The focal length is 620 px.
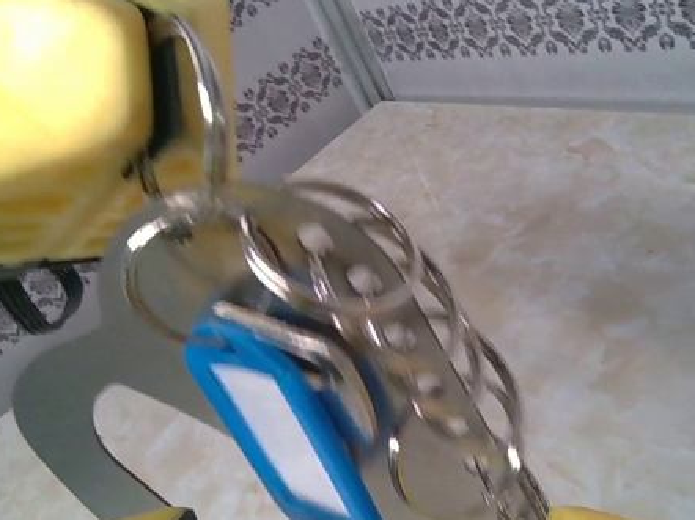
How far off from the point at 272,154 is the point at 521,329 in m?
0.51

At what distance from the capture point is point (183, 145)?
80 millimetres

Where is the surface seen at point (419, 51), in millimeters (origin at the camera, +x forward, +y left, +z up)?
(770, -88, 254)

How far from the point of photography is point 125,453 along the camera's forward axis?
504mm

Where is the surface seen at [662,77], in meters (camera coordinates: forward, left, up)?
(0.541, -0.276, 0.159)

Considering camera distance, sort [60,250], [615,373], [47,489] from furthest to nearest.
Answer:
[47,489], [615,373], [60,250]

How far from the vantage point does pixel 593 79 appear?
0.60m

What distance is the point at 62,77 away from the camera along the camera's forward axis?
2.89 inches

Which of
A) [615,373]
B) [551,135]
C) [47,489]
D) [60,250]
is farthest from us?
[551,135]

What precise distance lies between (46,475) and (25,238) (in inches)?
20.47

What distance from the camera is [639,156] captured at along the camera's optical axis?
48.8 centimetres

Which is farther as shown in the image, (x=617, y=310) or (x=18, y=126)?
(x=617, y=310)

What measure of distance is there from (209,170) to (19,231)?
32 millimetres

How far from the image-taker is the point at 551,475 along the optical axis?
1.028ft

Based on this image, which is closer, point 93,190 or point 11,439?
point 93,190

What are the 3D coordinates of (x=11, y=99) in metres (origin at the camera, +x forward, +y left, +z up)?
(0.075, 0.039, 0.019)

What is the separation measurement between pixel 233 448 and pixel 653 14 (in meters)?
0.48

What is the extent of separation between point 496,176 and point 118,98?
1.696 ft

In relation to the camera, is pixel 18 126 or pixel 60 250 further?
pixel 60 250

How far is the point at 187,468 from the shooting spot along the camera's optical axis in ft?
1.48

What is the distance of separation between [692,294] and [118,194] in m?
0.36

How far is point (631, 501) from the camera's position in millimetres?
283

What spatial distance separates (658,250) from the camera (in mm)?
401
